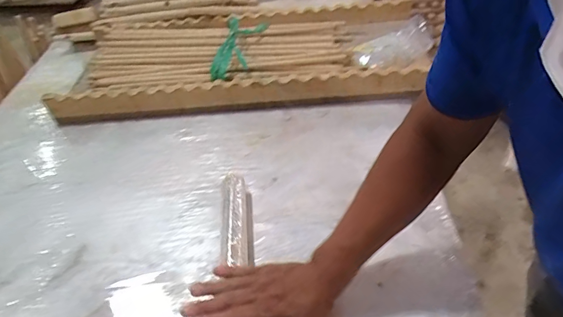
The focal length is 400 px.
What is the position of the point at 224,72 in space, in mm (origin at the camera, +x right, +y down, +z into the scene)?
(-128, -196, 899)

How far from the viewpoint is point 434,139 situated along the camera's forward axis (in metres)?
0.473

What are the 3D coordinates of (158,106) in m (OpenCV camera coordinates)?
(-0.271, -0.115, 0.871)

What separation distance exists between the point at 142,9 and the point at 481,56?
1.009 meters

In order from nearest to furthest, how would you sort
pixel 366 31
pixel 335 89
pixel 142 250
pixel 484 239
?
pixel 142 250, pixel 335 89, pixel 366 31, pixel 484 239

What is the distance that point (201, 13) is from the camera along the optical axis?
106.1 cm

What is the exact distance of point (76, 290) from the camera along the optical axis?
0.597m

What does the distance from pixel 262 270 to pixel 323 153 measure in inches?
11.73

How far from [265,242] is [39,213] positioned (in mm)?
425

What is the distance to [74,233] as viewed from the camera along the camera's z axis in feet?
2.179

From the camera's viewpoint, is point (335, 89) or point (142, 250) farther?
point (335, 89)

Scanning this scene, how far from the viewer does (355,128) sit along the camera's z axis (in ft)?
2.598

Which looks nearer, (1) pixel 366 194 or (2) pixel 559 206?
(2) pixel 559 206

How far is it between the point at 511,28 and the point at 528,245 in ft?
4.401

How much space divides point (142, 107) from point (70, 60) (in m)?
0.443

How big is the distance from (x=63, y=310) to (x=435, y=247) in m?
0.559

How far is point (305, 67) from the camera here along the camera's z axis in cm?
87.7

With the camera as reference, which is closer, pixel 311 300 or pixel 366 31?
pixel 311 300

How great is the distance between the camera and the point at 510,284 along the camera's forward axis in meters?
1.277

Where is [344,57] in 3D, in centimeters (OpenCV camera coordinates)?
(14.4, -23.2, 90.6)

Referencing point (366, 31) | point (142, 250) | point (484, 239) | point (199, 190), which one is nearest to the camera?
point (142, 250)

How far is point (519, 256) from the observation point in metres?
1.343

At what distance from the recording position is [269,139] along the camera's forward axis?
81.2 cm
